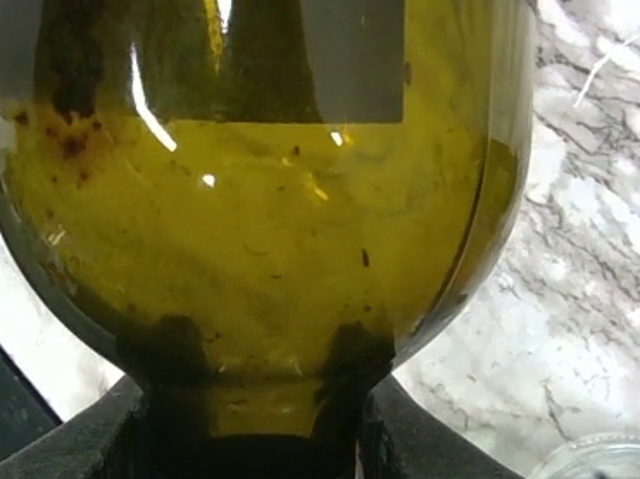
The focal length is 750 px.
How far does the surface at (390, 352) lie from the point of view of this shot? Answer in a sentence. Measured from the camera, the surface at (390, 352) is 100 mm away.
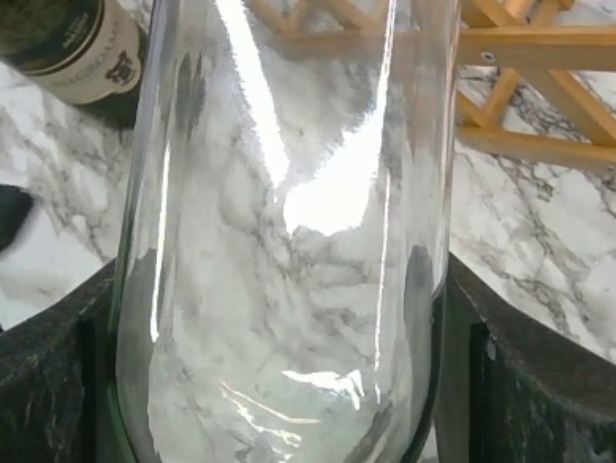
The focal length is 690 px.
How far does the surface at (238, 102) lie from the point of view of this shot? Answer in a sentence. Measured from the camera, the surface at (238, 102) is 114 mm away.
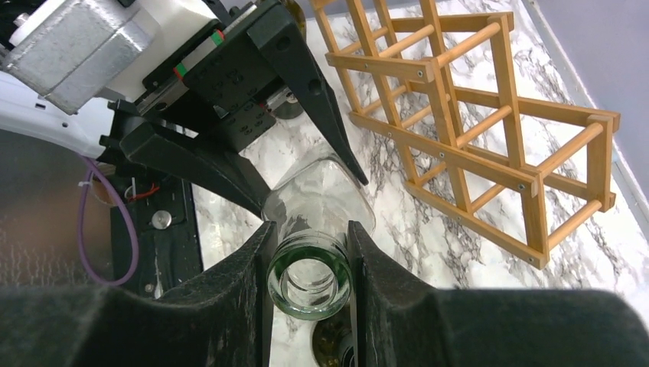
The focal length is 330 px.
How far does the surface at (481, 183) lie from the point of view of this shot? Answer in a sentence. Measured from the camera, the surface at (481, 183) is 557 mm away.
